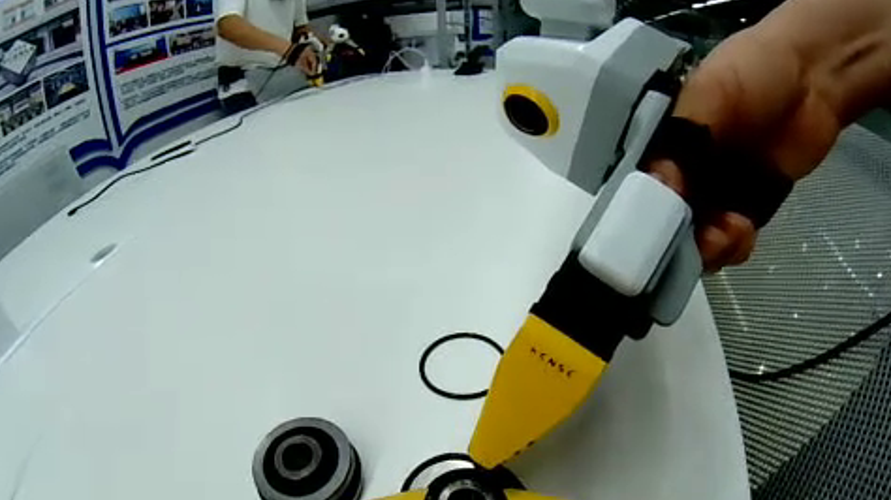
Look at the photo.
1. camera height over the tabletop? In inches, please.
5.8
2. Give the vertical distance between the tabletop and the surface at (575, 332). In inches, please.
2.9
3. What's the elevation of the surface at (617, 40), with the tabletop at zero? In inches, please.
5.8
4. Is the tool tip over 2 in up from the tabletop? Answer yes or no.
No
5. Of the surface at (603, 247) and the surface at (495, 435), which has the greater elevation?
surface at (603, 247)
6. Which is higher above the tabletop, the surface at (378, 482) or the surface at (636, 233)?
surface at (636, 233)
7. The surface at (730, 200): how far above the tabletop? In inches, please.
3.7
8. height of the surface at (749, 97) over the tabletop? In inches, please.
5.4
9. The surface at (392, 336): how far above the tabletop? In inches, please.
0.0
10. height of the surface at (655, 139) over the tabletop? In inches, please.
4.7
